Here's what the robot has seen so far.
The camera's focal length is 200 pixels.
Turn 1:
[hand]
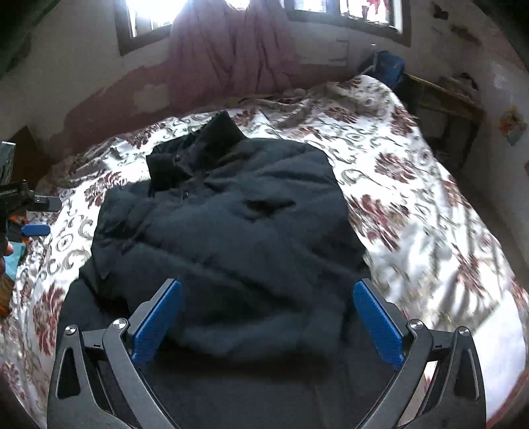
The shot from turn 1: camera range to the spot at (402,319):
0.07 meters
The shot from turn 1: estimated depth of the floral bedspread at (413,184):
0.48 meters
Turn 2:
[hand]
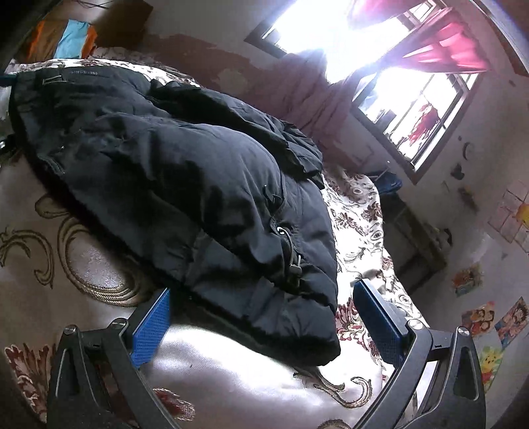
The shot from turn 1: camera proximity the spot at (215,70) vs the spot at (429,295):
the spot at (429,295)
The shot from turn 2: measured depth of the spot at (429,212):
1.58 meters
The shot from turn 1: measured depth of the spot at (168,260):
0.23 meters
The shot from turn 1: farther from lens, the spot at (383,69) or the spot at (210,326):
the spot at (383,69)
